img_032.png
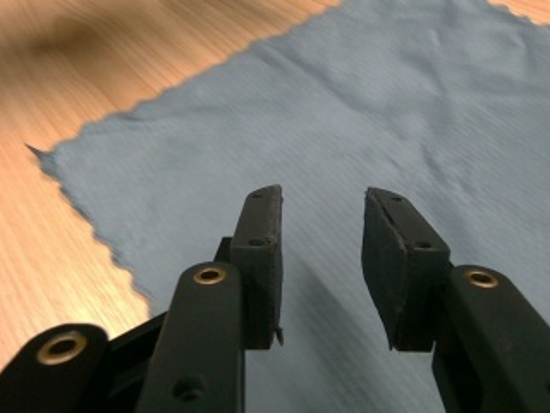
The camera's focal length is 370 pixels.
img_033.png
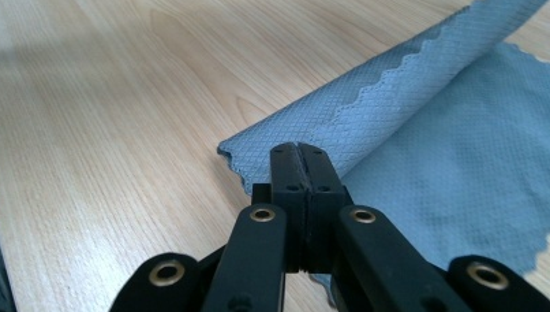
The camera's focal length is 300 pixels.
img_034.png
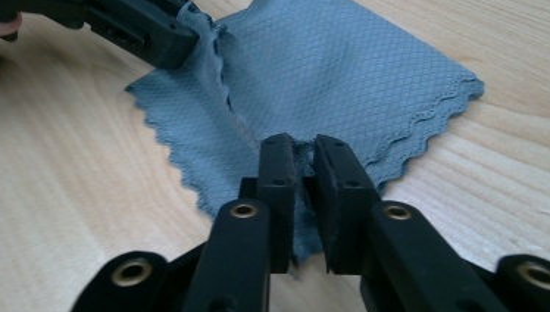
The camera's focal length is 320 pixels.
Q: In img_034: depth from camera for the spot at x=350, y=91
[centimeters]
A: about 13 centimeters
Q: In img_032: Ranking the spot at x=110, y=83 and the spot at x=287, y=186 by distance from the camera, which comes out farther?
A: the spot at x=110, y=83
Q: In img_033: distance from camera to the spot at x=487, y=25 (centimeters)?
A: about 20 centimeters
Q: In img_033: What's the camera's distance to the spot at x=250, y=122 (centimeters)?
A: about 18 centimeters
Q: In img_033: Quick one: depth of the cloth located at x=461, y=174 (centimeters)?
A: about 16 centimeters
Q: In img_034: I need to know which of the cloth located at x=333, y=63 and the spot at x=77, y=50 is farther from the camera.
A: the spot at x=77, y=50
